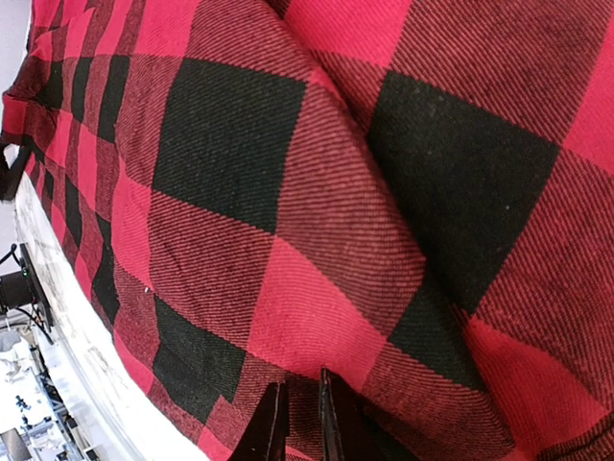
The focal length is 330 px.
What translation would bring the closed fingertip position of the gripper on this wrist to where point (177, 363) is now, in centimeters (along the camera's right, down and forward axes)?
(-5.3, 0.5, 3.2)

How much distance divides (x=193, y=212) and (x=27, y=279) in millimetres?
559

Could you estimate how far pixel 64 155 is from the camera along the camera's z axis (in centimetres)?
18.3

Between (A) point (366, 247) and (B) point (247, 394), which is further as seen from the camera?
(B) point (247, 394)

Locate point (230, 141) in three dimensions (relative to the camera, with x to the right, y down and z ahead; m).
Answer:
(-0.017, -0.021, 0.079)

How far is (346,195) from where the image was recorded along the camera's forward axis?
2.59 inches

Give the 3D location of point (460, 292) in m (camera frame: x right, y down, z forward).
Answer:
(0.035, 0.014, 0.065)

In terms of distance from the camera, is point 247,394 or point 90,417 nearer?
point 247,394

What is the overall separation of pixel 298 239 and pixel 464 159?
4.1cm

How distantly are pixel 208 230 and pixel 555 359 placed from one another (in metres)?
0.094

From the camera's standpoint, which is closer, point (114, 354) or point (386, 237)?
point (386, 237)

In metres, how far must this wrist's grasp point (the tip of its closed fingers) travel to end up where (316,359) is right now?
0.021

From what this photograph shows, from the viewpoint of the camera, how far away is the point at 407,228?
0.064 meters

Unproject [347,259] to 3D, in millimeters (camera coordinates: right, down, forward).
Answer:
(10, 7, 69)

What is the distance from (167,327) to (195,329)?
0.83 inches

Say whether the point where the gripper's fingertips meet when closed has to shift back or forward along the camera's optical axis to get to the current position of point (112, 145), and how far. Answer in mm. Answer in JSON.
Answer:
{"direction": "forward", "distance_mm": 29}

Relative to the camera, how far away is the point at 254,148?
0.076 metres

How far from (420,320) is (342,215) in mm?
27

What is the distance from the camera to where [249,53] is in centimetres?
7.0

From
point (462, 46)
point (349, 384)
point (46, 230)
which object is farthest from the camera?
point (46, 230)

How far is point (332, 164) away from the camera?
0.217ft

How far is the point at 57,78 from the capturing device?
18.5 cm

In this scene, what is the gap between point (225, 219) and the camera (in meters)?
0.087

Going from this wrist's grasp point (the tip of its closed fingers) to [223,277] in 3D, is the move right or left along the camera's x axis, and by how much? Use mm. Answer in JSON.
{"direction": "left", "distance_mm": 23}

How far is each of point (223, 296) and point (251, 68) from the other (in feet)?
0.205

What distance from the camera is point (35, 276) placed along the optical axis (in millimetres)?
429

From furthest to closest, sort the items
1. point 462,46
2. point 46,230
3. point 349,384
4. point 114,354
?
point 46,230, point 114,354, point 349,384, point 462,46
